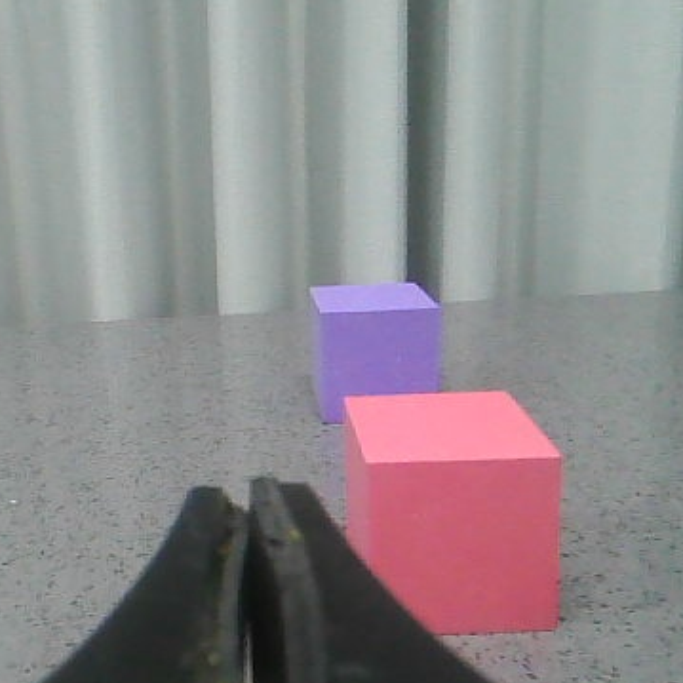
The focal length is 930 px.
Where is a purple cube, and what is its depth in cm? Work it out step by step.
Pixel: (377, 330)
Opposite edges: (316, 354), (439, 347)
Apparent size = sqrt((439 - 316)^2 + (354 - 347)^2) = 123 px
Real size ≈ 6.3 cm
Distance = focal length * real size / apparent size = 930 * 6.3 / 123 = 47.6 cm
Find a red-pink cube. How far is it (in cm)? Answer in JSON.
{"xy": [453, 472], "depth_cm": 28.7}
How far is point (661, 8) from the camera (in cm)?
68.1
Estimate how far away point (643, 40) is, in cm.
69.1
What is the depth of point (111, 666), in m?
0.075
